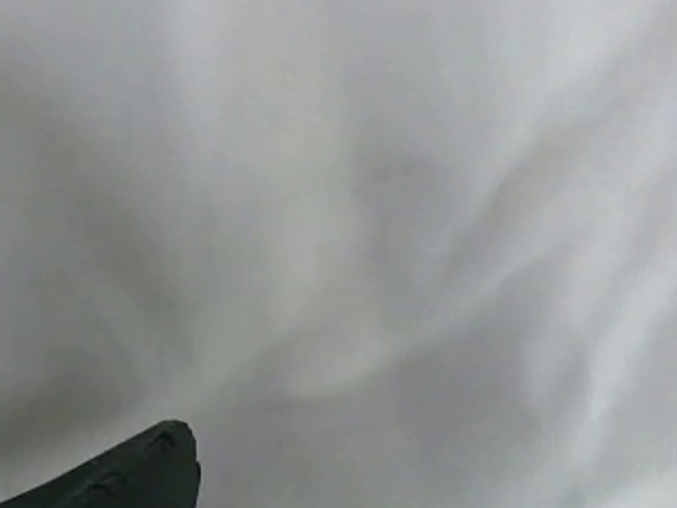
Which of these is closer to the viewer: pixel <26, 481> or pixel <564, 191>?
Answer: Pixel <26, 481>.
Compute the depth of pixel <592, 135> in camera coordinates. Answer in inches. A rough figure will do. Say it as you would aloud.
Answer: Seven inches.
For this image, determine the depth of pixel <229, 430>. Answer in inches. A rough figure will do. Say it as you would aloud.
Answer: Six inches.
